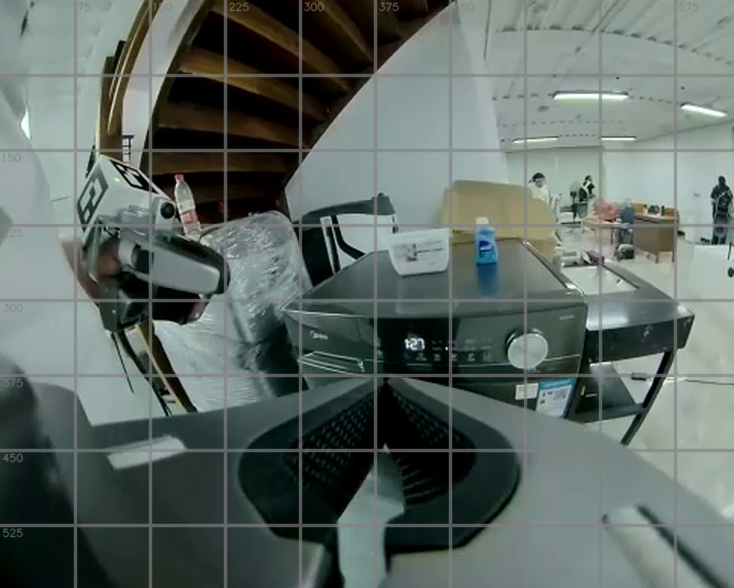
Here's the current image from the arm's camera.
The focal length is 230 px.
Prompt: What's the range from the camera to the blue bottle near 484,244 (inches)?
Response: approx. 19.9 inches

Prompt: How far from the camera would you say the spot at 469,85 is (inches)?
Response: approx. 45.7 inches

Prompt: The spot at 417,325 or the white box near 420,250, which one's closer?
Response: the spot at 417,325

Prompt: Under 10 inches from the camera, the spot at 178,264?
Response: yes

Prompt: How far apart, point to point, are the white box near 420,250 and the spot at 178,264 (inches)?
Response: approx. 18.4 inches

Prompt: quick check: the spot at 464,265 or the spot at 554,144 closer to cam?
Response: the spot at 464,265

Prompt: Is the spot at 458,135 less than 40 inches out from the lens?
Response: no

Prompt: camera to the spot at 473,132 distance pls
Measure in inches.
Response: approx. 52.0 inches

